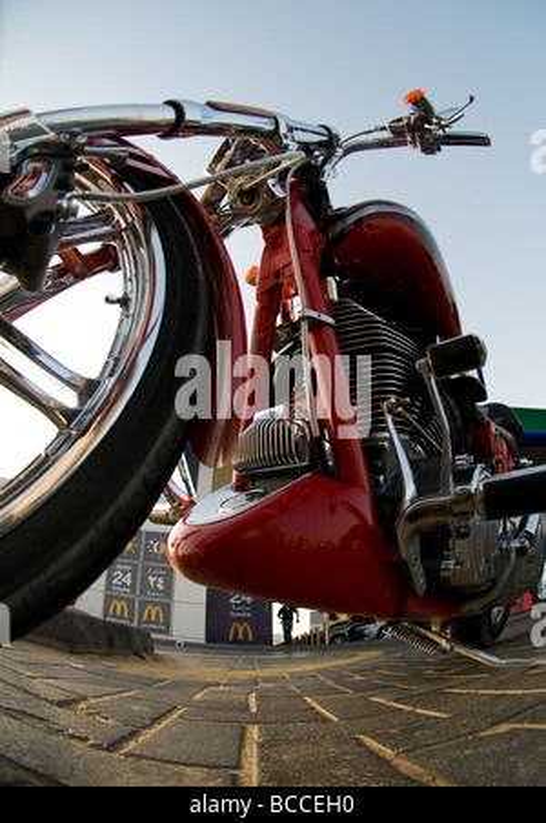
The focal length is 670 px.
How far is the red fuel tank at x=395, y=264 away from the handlebar grip at x=465, y=139, in cm? Reply in plain English. As the crow flies, the red fuel tank at x=395, y=264 to the handlebar grip at x=465, y=139 is 36cm.
How far does the handlebar grip at x=465, y=139 lie from the point of view of this shot, in cm? Reply in plain English. The distance from the camera to the handlebar grip at x=465, y=139 is 146cm.
